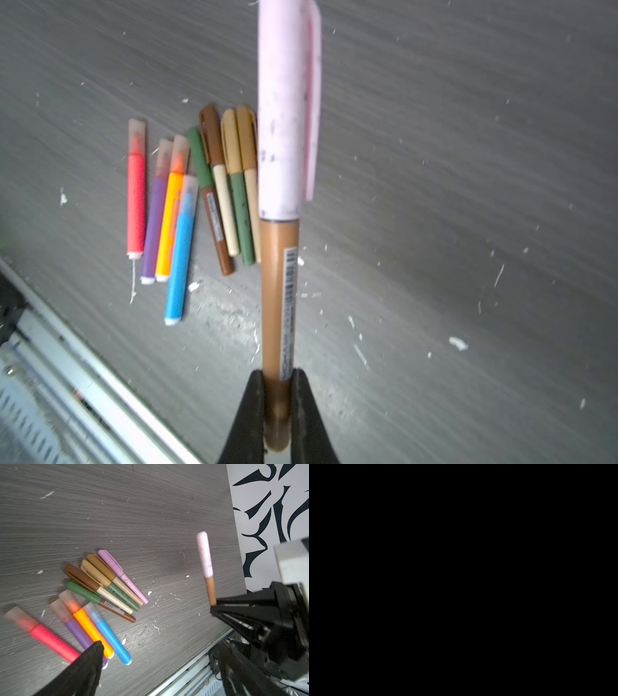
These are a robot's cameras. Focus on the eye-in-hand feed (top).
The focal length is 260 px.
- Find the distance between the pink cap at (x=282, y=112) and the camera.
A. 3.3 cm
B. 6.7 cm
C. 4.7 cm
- B. 6.7 cm
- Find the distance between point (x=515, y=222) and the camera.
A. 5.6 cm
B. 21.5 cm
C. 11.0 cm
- B. 21.5 cm
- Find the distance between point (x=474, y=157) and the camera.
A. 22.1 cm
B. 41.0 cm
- A. 22.1 cm
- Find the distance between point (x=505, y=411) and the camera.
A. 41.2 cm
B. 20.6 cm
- B. 20.6 cm
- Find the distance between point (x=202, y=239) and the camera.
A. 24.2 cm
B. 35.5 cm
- A. 24.2 cm
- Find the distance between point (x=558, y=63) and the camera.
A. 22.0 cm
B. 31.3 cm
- A. 22.0 cm
